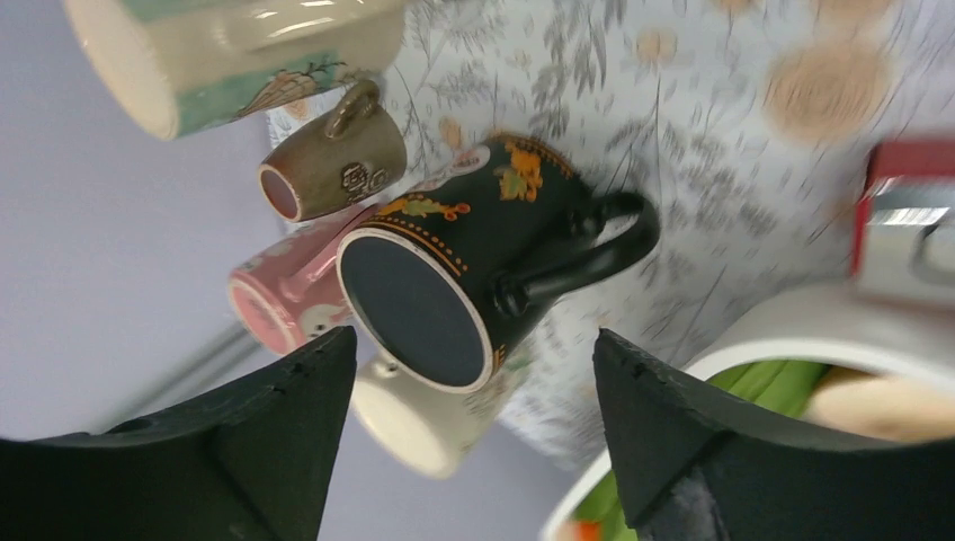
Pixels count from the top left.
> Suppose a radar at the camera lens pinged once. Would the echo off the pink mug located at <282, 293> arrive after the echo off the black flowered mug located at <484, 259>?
Yes
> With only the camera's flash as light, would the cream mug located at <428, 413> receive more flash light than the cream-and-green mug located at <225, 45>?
No
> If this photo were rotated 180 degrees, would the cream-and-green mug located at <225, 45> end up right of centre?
Yes
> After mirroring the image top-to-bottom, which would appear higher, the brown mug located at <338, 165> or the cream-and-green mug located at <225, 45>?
The brown mug
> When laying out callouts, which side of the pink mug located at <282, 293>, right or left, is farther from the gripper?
Left
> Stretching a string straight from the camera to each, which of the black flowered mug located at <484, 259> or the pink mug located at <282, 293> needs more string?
The pink mug
